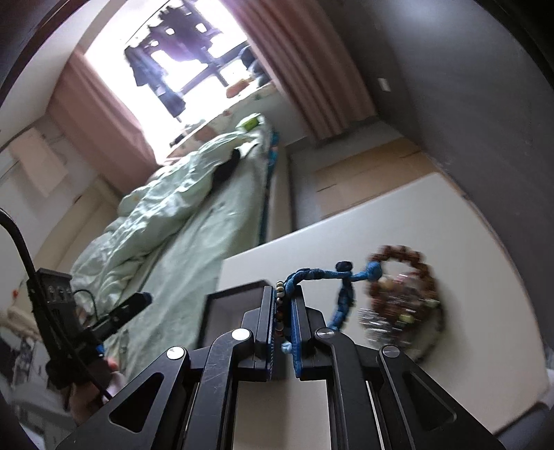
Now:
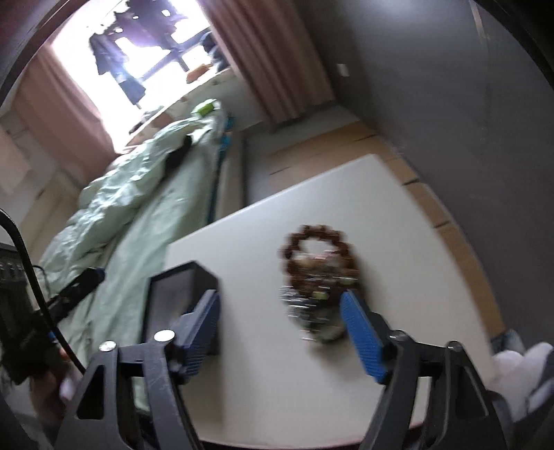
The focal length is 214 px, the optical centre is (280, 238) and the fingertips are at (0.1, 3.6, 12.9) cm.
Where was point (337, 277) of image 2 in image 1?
[422, 299]
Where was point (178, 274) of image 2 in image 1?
[242, 293]
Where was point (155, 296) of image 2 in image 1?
[211, 315]
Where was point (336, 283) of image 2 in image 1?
[420, 306]
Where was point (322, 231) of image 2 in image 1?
[402, 252]
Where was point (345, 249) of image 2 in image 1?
[425, 271]
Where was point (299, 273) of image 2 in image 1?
[380, 295]
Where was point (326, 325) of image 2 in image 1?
[406, 348]
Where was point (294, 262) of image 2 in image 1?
[377, 285]
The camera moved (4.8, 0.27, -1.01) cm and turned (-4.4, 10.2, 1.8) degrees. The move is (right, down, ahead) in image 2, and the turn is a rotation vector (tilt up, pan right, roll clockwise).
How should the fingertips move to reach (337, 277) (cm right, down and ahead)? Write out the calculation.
Match in image 1: (422, 299)
Lens distortion: too large to triangulate
Depth ≈ 20.3 cm
Right of the camera ≈ 5.7 cm
Down from the camera ≈ 3.9 cm
Offset = (right, down, depth) - fingertips = (5.7, 3.9, 20.3) - (0.1, 3.6, 12.9) = (5.6, 0.3, 7.4) cm
Between the fingers? no
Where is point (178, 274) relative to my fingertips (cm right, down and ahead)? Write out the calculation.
Match in image 1: (242, 293)
Lens distortion: too large to triangulate
Depth ≈ 27.3 cm
Right of the camera ≈ -14.3 cm
Down from the camera ≈ 5.1 cm
Offset = (right, down, depth) - fingertips = (-14.3, 5.1, 27.3) - (0.1, 3.6, 12.9) = (-14.4, 1.5, 14.4) cm
Between the fingers? no
